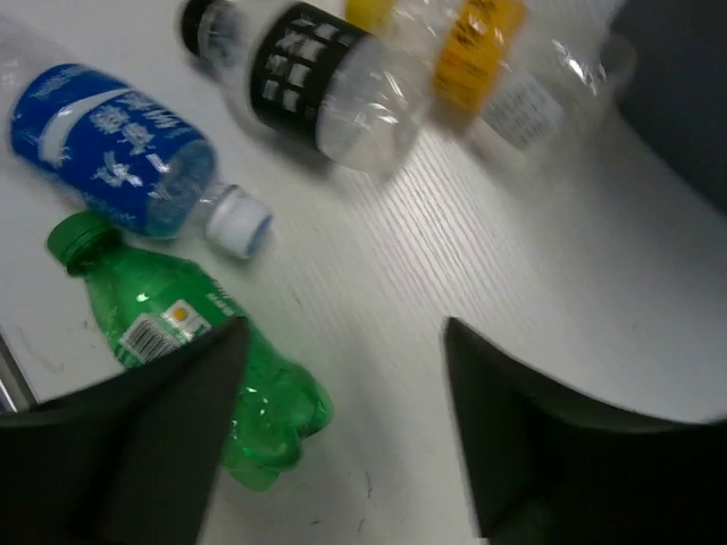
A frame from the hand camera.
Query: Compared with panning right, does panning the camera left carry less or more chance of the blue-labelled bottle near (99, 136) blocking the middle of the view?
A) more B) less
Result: A
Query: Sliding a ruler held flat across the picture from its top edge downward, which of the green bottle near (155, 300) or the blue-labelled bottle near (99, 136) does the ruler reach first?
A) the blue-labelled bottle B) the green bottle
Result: A
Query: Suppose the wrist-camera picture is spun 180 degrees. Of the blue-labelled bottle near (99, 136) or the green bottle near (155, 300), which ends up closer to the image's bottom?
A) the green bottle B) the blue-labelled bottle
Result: B
